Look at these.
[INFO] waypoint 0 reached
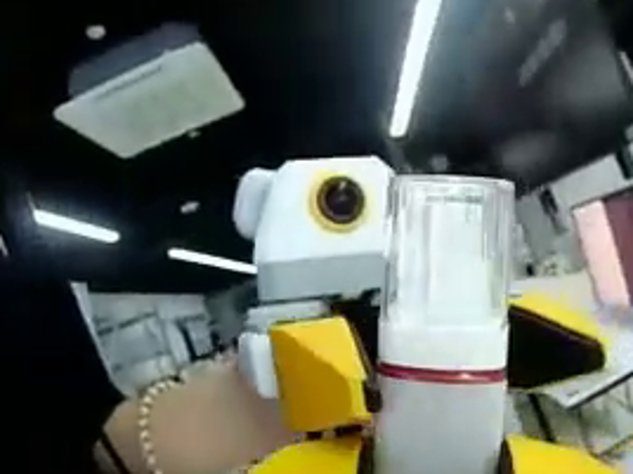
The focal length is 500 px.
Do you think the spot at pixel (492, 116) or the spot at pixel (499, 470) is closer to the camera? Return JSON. {"value": "spot at pixel (499, 470)"}
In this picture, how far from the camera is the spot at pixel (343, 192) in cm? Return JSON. {"value_cm": 22}
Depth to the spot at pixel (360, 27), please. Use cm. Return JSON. {"value_cm": 319}
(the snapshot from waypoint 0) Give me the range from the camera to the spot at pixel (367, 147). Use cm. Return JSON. {"value_cm": 528}
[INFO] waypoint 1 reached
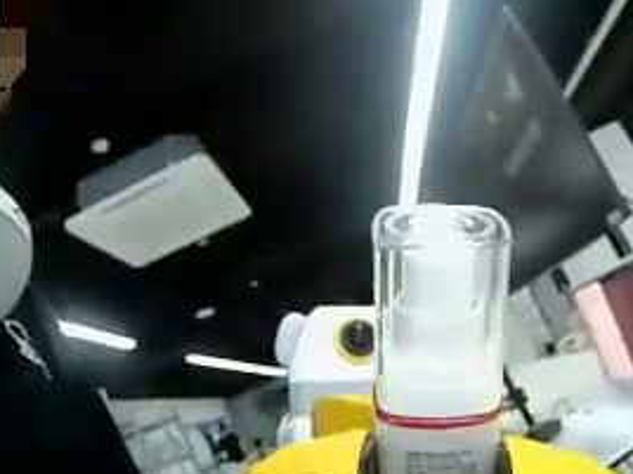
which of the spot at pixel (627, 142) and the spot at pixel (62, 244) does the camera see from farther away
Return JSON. {"value": "spot at pixel (627, 142)"}
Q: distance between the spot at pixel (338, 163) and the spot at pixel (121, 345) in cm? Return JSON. {"value_cm": 339}
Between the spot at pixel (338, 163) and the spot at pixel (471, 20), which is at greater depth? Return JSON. {"value": "spot at pixel (338, 163)"}
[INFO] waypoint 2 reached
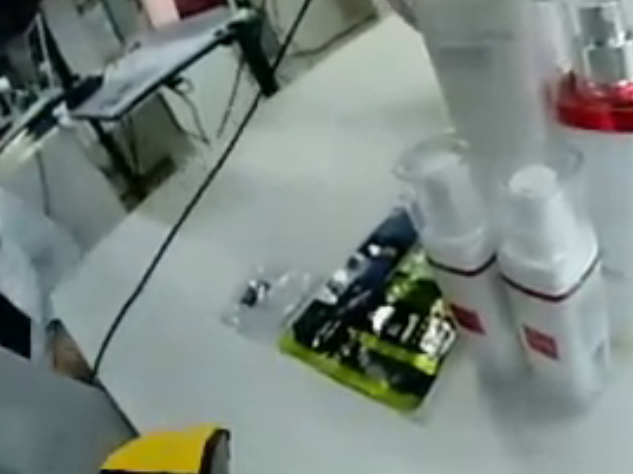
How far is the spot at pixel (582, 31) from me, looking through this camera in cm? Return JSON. {"value_cm": 13}
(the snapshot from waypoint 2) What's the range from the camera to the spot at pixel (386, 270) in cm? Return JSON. {"value_cm": 32}
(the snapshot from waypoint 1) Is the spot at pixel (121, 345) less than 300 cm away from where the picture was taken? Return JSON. {"value": false}
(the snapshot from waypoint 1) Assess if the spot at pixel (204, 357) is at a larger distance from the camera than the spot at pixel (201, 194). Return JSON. {"value": true}
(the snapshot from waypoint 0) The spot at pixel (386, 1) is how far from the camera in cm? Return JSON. {"value_cm": 297}
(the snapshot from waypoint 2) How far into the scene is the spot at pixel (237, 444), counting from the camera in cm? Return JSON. {"value_cm": 27}
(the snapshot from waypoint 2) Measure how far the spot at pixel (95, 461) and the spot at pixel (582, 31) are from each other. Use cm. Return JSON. {"value_cm": 34}
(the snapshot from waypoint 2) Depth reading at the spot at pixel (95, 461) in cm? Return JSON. {"value_cm": 28}
